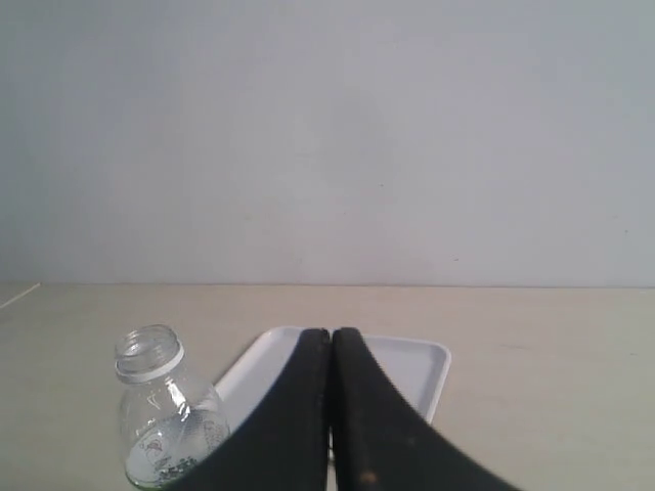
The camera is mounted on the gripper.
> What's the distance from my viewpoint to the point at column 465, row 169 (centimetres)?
about 64.2 centimetres
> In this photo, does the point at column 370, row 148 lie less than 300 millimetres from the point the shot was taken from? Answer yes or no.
no
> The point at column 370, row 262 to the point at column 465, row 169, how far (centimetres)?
about 20.2 centimetres
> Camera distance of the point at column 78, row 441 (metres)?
about 0.577 metres
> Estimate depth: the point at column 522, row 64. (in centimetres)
about 56.6 centimetres
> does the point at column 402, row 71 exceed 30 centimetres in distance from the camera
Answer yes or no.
yes
